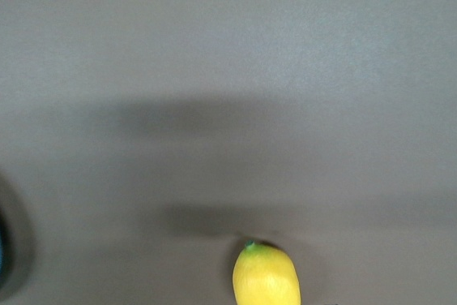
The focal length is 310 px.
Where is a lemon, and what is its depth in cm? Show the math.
Location: (266, 285)
Opposite edges: (234, 289), (298, 281)
Apparent size = √((298 - 234)² + (289 - 281)²) = 64 px
True size ≈ 5.8 cm
Distance from the camera = focal length · true size / apparent size = 310 · 5.8 / 64 = 28.1 cm
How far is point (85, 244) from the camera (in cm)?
32.2
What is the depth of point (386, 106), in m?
0.27
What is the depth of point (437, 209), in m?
0.29
